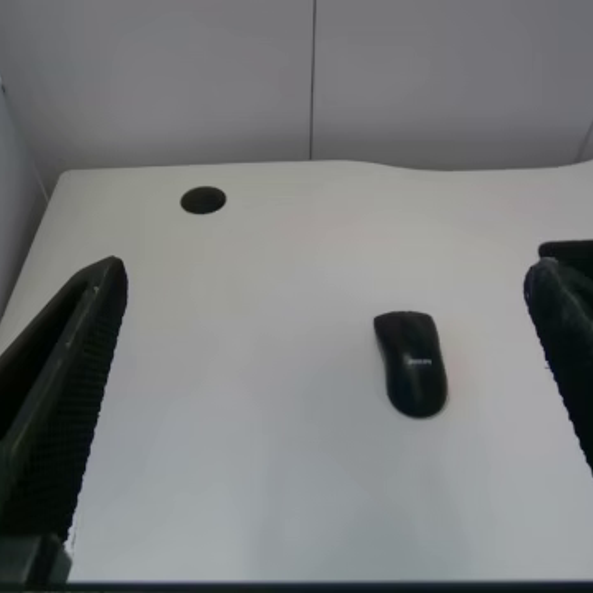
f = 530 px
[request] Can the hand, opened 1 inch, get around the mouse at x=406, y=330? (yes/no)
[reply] no
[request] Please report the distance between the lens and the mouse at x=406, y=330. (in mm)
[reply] It's roughly 498 millimeters from the lens.
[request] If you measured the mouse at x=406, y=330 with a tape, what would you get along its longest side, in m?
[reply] It comes to about 0.102 meters.
